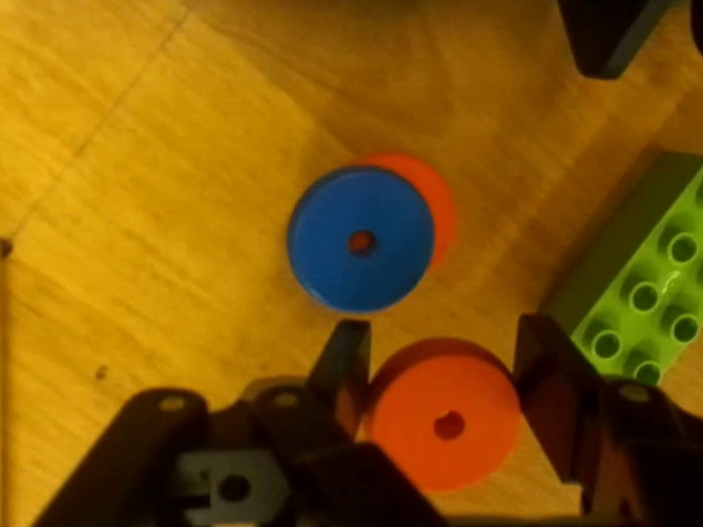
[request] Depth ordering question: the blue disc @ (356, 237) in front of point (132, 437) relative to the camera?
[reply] No
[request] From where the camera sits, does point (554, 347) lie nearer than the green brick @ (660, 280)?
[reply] Yes
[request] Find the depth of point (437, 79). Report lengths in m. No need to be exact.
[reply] About 0.19m from the camera.
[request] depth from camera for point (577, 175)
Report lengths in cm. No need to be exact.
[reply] Its depth is about 20cm.
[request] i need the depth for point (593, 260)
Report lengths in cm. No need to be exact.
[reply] It's roughly 21cm from the lens.
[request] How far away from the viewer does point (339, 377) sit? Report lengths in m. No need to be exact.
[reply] Somewhere near 0.14m.
